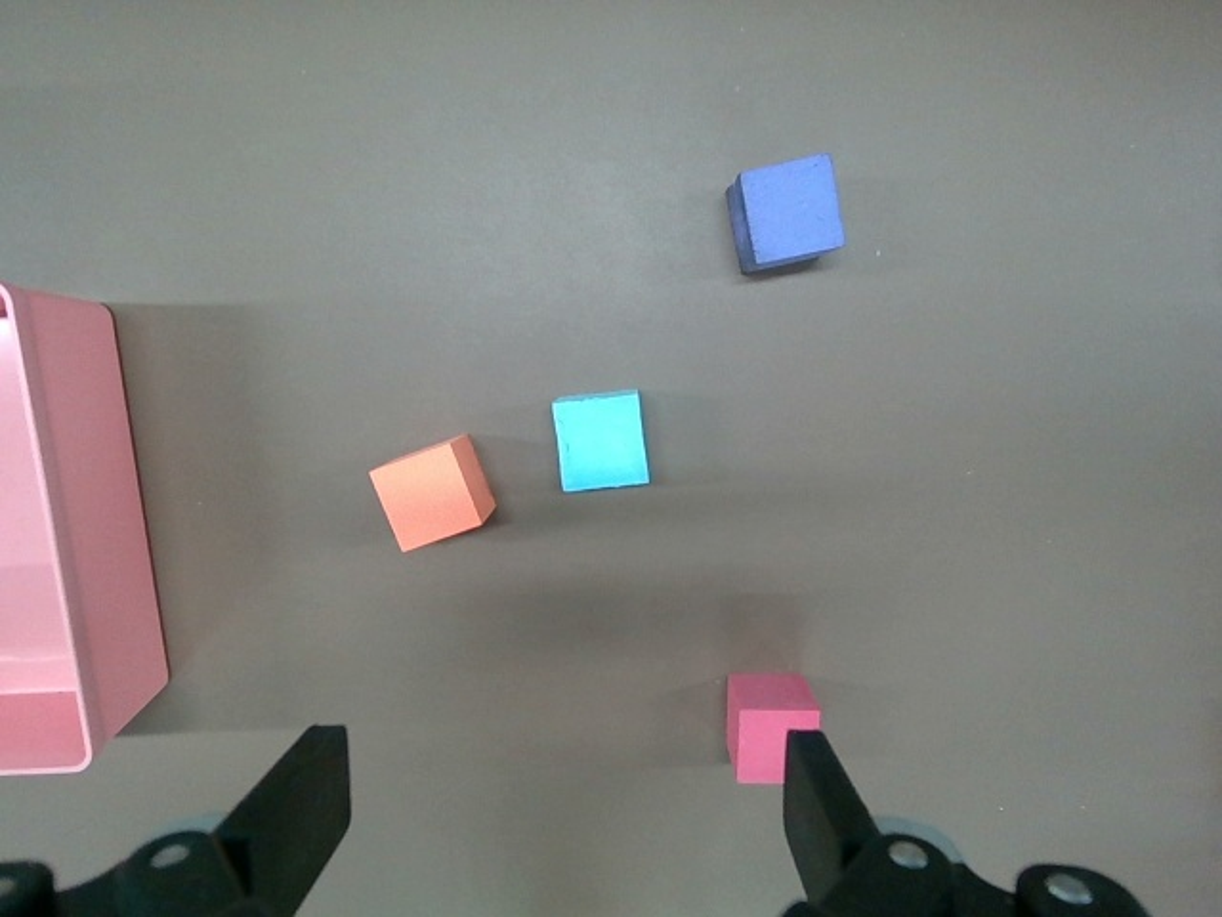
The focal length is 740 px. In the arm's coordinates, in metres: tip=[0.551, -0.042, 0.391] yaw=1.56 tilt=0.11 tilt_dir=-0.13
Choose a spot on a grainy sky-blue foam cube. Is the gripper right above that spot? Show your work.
Grainy sky-blue foam cube: pixel (600, 430)
Where the gripper would land: (608, 462)
Error right in the picture ≈ -0.004 m
Error up in the picture ≈ 0.022 m
Picture right, in the arm's axes = (cos(yaw), sin(yaw)) = (cos(1.56), sin(1.56)) = (0.011, 1.000)
Picture up, in the arm's axes = (-sin(yaw), cos(yaw)) = (-1.000, 0.011)
Move = error right × picture right + error up × picture up = -0.004 × (0.011, 1.000) + 0.022 × (-1.000, 0.011) = (-0.022, -0.004) m
New position = tip + move = (0.551, -0.042) + (-0.022, -0.004) = (0.529, -0.046) m
Length of the move = √((-0.022)² + (-0.004)²) = 0.022 m
Lined up (within 0.02 m)? 0.022 ≥ 0.02, so no
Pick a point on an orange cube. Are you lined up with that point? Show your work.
Orange cube: pixel (434, 491)
Where the gripper would land: (608, 462)
Error right in the picture ≈ -0.117 m
Error up in the picture ≈ -0.017 m
Picture right, in the arm's axes = (cos(yaw), sin(yaw)) = (cos(1.56), sin(1.56)) = (0.011, 1.000)
Picture up, in the arm's axes = (-sin(yaw), cos(yaw)) = (-1.000, 0.011)
Move = error right × picture right + error up × picture up = -0.117 × (0.011, 1.000) + (-0.017) × (-1.000, 0.011) = (0.016, -0.117) m
New position = tip + move = (0.551, -0.042) + (0.016, -0.117) = (0.567, -0.159) m
Length of the move = √(0.016² + (-0.117)²) = 0.118 m
Lined up (within 0.02 m)? 0.118 ≥ 0.02, so no
